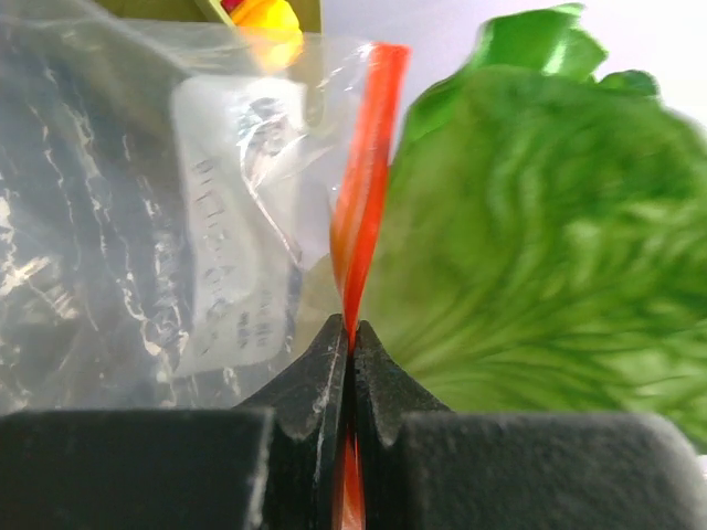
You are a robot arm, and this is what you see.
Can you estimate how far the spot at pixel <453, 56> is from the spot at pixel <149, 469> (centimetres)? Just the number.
79.8
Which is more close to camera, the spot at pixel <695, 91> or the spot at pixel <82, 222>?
spot at pixel <82, 222>
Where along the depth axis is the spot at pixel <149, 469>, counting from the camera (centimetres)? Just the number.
3.2
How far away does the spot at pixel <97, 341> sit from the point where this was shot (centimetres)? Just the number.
37.6
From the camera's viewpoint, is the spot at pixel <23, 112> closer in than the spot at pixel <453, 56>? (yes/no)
yes
